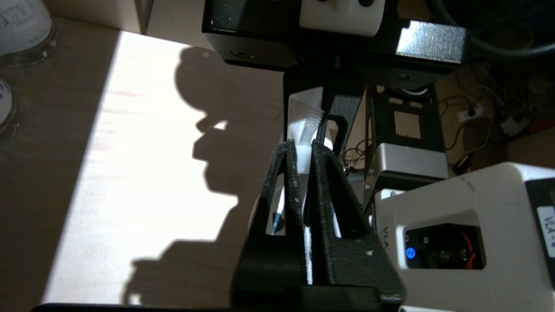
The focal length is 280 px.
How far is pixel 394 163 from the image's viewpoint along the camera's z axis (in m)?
0.492

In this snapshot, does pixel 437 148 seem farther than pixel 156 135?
Yes

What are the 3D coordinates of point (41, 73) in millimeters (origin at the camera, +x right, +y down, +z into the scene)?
(-211, -75, 248)

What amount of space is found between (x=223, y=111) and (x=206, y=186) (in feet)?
0.261

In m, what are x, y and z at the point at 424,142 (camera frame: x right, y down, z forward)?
(0.274, -0.029, 0.530)

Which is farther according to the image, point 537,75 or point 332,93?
point 537,75

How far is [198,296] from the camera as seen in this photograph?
224 millimetres

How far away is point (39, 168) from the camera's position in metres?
0.223

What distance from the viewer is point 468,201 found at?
0.304 m

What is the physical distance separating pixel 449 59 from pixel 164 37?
11.41 inches

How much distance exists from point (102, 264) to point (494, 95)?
1.973 m

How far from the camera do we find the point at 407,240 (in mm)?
467

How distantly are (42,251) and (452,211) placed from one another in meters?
0.394

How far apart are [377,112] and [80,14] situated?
46.3 centimetres

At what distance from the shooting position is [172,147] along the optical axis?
0.260 meters

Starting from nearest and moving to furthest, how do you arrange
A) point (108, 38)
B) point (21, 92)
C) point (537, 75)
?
point (21, 92) → point (108, 38) → point (537, 75)

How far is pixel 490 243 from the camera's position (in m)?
0.274

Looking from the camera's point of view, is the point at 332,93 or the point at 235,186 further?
the point at 235,186

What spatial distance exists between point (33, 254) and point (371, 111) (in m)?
0.516

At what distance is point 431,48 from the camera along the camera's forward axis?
0.114m

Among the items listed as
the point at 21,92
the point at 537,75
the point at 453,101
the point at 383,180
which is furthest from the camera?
the point at 537,75

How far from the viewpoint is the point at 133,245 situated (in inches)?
8.80

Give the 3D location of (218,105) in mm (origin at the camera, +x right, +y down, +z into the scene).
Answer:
(-62, -54, 288)
